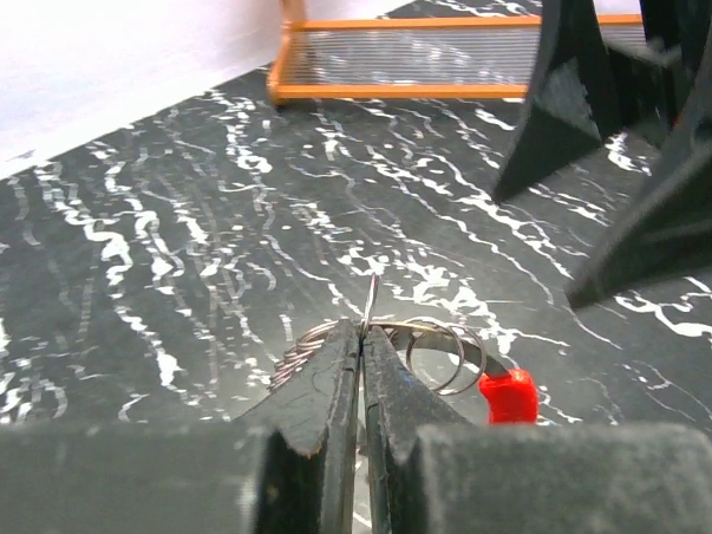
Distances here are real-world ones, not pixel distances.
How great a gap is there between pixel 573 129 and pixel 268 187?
13.66 inches

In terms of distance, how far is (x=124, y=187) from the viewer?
558 millimetres

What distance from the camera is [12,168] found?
23.48 inches

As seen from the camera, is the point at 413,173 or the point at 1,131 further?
the point at 1,131

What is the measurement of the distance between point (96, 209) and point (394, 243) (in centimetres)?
31.8

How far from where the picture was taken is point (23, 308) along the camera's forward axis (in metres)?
0.461

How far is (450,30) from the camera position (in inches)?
27.55

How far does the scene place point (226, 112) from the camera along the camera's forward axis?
63.3 centimetres

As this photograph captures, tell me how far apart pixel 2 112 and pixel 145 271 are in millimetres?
281

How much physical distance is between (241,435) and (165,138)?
635mm

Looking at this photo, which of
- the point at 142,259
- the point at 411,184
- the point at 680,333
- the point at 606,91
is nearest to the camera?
the point at 606,91

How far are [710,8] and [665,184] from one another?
0.200ft

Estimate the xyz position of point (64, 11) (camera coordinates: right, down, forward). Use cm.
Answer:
(-31.2, -27.4, 55.1)

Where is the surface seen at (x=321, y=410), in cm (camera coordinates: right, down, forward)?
(-0.5, 2.3, 8.1)

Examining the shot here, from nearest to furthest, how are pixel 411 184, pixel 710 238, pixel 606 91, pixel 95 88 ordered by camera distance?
pixel 710 238, pixel 606 91, pixel 411 184, pixel 95 88

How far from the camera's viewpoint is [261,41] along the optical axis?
70.6 centimetres

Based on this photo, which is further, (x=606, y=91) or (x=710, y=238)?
(x=606, y=91)

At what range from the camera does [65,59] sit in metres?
0.578

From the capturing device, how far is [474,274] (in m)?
0.440

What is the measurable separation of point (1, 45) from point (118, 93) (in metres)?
0.125

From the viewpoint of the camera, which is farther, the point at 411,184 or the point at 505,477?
the point at 411,184

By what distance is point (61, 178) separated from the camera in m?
0.578

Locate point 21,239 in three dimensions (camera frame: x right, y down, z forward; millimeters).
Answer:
(-338, -28, 520)
